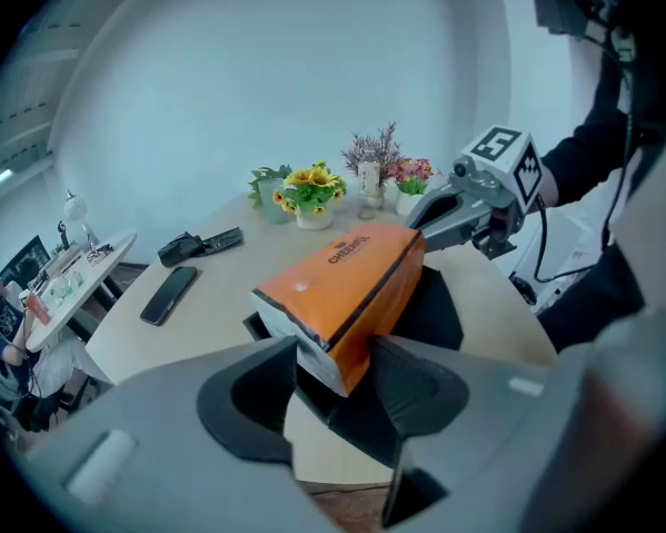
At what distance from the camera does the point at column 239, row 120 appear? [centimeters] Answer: 67.6 centimeters
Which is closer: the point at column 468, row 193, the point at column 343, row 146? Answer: the point at column 468, row 193
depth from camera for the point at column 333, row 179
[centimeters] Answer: 41.4 centimeters
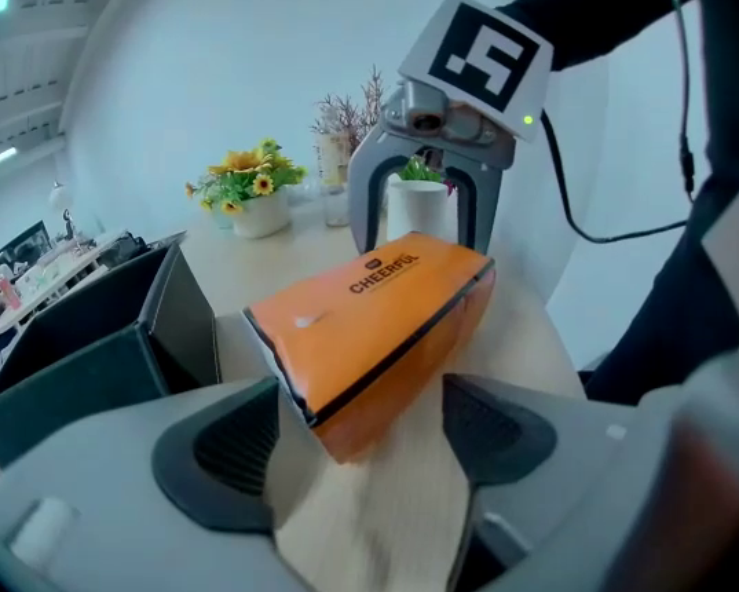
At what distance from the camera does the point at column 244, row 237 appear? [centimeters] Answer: 37.4 centimeters
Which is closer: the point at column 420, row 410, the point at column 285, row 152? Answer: the point at column 420, row 410
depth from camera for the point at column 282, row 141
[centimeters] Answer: 71.9 centimeters
